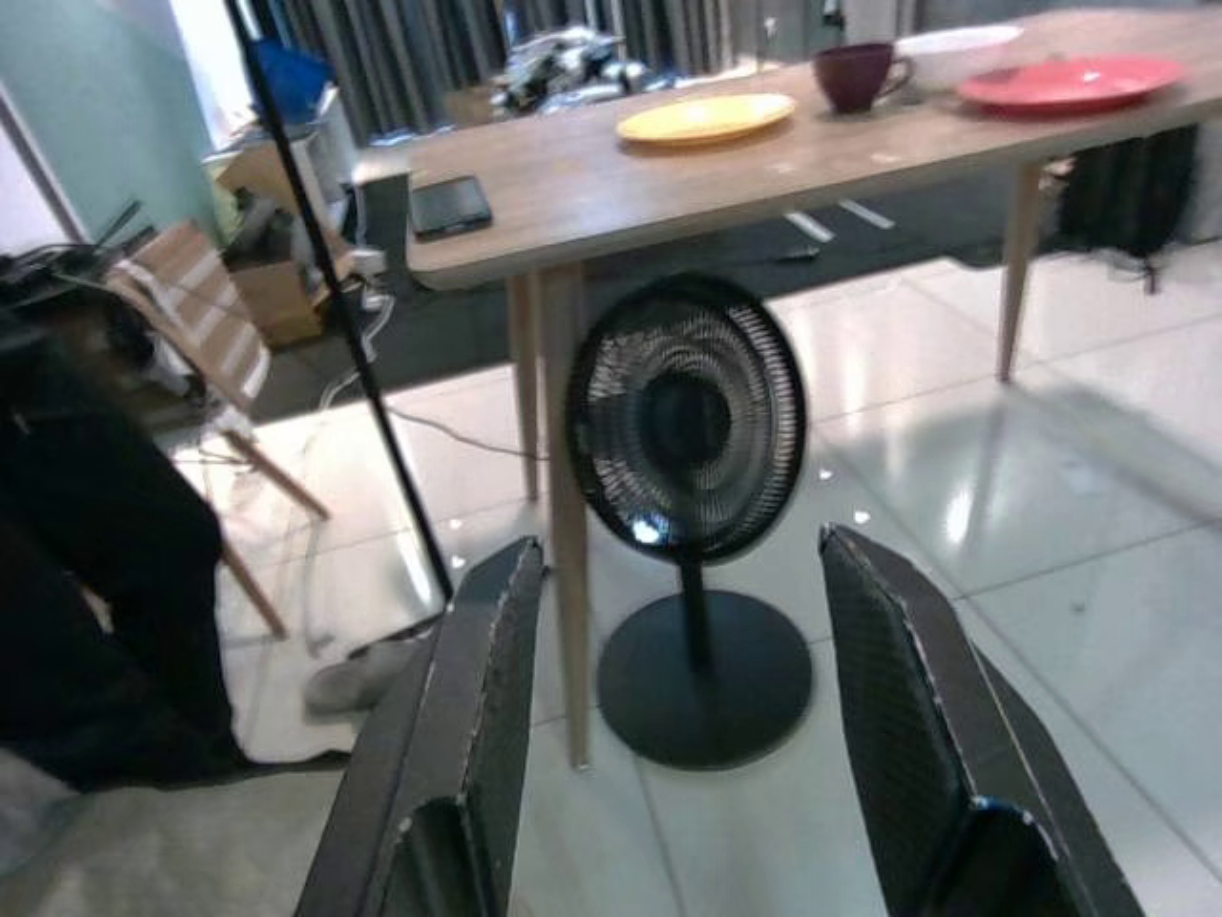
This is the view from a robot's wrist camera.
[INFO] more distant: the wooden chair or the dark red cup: wooden chair
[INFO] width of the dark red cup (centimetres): 6
